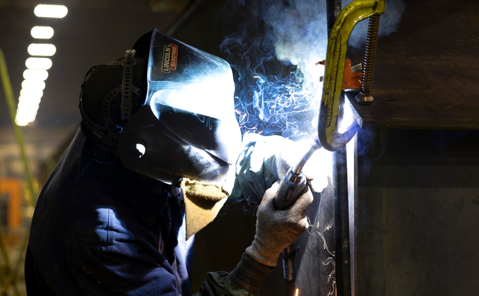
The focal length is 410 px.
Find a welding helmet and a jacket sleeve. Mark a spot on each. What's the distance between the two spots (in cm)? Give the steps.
Welding helmet: pixel (169, 112), depth: about 79.6 cm
Jacket sleeve: pixel (256, 166), depth: about 96.9 cm
Gap across the image: about 20.9 cm
Depth gap = 96.9 - 79.6 = 17.3 cm
Straight-line distance = sqrt(gap across the image^2 + depth gap^2) = sqrt(20.9^2 + 17.3^2) = 27.1 cm
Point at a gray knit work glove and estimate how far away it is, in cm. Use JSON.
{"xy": [277, 226], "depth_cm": 82.0}
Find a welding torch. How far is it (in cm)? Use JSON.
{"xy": [294, 179], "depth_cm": 77.0}
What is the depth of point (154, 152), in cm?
80.8
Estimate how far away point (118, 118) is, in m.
0.815
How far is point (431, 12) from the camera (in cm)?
101.1
